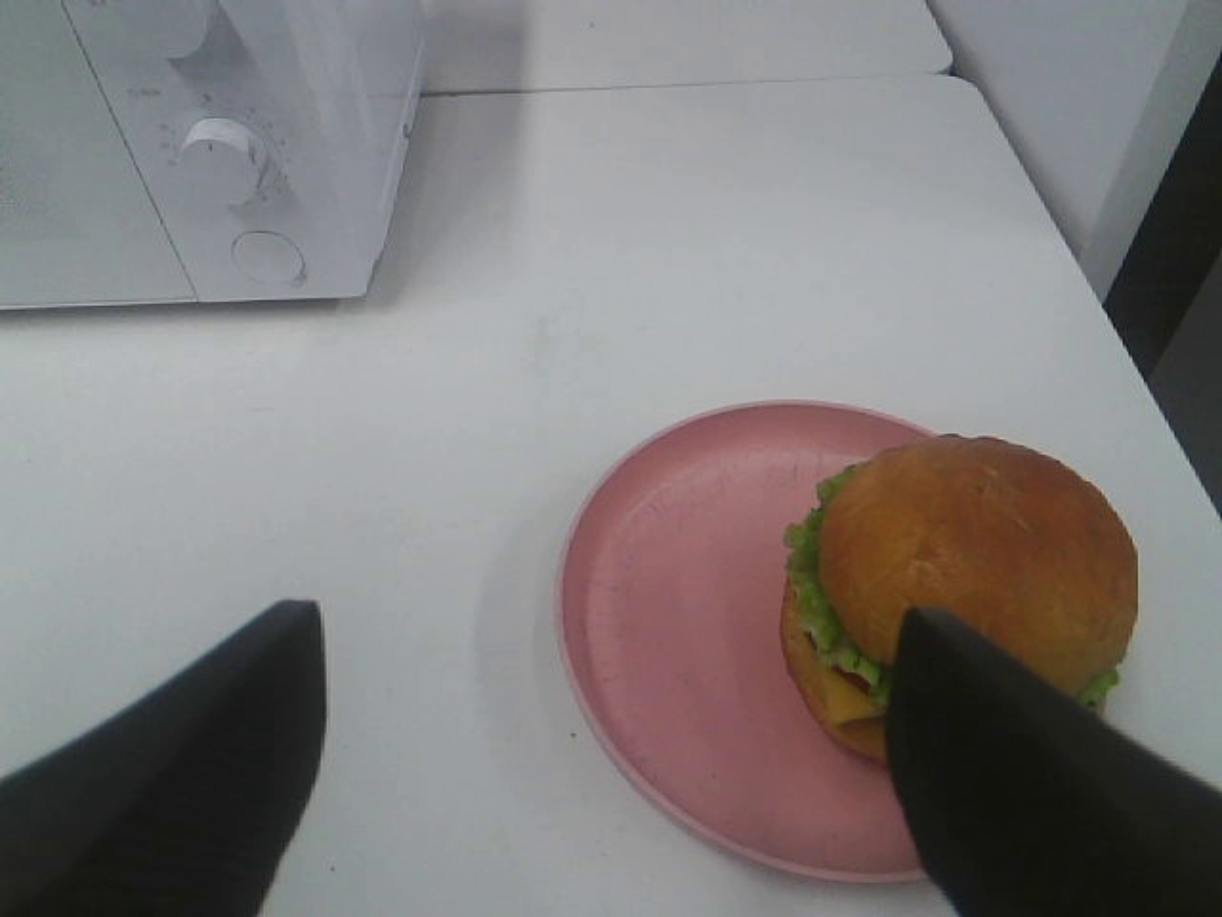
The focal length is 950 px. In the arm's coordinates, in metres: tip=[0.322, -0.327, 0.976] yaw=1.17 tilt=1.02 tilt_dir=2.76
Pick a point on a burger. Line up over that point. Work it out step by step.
Burger: pixel (965, 554)
Where the gripper would land: below the image
Gap right in the image ≈ 0.101 m
Gap up in the image ≈ 0.100 m
Image right, in the arm's axes = (cos(yaw), sin(yaw)) = (cos(1.17), sin(1.17)) = (0.390, 0.921)
Image up, in the arm's axes = (-sin(yaw), cos(yaw)) = (-0.921, 0.390)
Move = gap right · image right + gap up · image up = 0.101 · (0.390, 0.921) + 0.100 · (-0.921, 0.390) = (-0.053, 0.132) m
New position = tip + move = (0.322, -0.327) + (-0.053, 0.132) = (0.269, -0.195) m
Length of the move = √((-0.053)² + 0.132²) = 0.142 m
Lined up to begin with (within 0.02 m)? 0.142 ≥ 0.02, so no
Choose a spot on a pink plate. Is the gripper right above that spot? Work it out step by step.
Pink plate: pixel (669, 575)
Where the gripper would land: below the image
Gap right in the image ≈ 0.020 m
Gap up in the image ≈ 0.152 m
Image right, in the arm's axes = (cos(yaw), sin(yaw)) = (cos(1.17), sin(1.17)) = (0.390, 0.921)
Image up, in the arm's axes = (-sin(yaw), cos(yaw)) = (-0.921, 0.390)
Move = gap right · image right + gap up · image up = 0.020 · (0.390, 0.921) + 0.152 · (-0.921, 0.390) = (-0.132, 0.078) m
New position = tip + move = (0.322, -0.327) + (-0.132, 0.078) = (0.190, -0.249) m
Length of the move = √((-0.132)² + 0.078²) = 0.153 m
Lined up (within 0.02 m)? 0.153 ≥ 0.02, so no
